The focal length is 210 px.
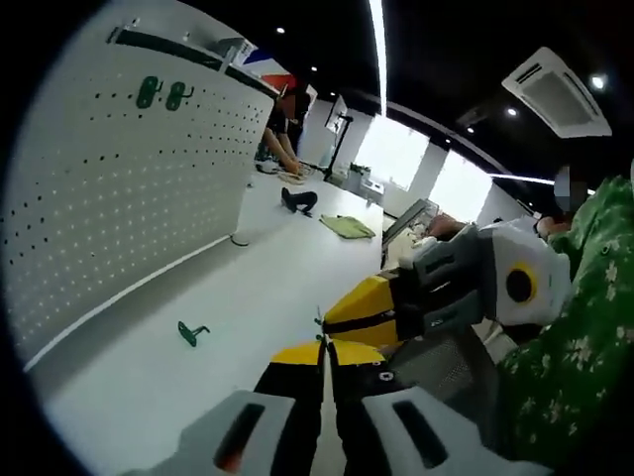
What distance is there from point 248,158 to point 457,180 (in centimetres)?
611.8

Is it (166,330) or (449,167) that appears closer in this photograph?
(166,330)

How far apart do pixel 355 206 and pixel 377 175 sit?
4.379 m

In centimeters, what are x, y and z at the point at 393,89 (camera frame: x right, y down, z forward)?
(150.6, -330.5, 343.1)

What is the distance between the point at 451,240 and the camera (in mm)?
132

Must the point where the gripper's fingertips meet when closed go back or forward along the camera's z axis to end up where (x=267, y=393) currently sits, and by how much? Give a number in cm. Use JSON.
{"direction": "back", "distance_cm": 6.8}

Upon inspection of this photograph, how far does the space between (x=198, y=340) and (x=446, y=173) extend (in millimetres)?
6273

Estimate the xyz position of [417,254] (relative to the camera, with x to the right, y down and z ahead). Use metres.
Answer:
(0.063, 0.007, 0.132)

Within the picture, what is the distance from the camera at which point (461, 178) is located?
4.802 meters

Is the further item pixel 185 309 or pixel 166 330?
pixel 185 309

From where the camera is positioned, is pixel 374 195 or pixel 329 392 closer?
pixel 329 392

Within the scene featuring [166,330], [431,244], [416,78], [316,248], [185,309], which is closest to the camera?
[431,244]

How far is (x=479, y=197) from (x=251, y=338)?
6.597 m

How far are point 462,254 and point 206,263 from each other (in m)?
0.451

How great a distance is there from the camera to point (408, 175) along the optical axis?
17.008 feet

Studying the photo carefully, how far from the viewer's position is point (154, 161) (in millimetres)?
212

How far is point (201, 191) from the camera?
351 mm

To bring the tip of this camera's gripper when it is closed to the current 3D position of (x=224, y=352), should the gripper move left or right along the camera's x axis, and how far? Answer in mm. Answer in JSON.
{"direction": "left", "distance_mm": 143}

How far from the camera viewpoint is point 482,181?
181.14 inches

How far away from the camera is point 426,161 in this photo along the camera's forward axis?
5.000m

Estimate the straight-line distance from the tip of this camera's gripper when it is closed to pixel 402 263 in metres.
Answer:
0.068

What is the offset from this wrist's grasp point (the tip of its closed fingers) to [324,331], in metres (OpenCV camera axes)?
(0.003, 0.007, 0.004)

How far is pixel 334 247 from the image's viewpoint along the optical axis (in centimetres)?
72.0

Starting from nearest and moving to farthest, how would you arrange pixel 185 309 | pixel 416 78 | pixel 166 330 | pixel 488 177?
pixel 166 330 < pixel 185 309 < pixel 416 78 < pixel 488 177

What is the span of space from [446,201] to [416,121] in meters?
2.369

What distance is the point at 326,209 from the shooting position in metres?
1.093

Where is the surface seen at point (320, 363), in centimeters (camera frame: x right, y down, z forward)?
(-0.1, 5.1, 7.9)
